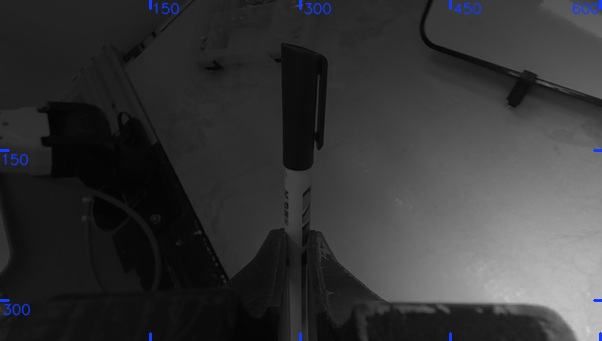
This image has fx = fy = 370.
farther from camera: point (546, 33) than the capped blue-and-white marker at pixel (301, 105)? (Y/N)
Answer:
Y
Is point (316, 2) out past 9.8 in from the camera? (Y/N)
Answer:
Y
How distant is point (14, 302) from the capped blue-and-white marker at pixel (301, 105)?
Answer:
Approximately 26.1 in.
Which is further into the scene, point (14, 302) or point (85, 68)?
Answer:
That would be point (85, 68).
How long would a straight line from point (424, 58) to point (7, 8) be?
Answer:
Approximately 23.8 in.
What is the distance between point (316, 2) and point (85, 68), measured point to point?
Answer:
Estimated: 18.0 in.
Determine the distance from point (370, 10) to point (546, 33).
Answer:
Close to 8.4 in.
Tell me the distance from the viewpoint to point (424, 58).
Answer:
It's about 16.5 in away.
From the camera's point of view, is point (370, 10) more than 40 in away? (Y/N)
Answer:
N
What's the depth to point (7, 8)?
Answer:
21.5 in, roughly.
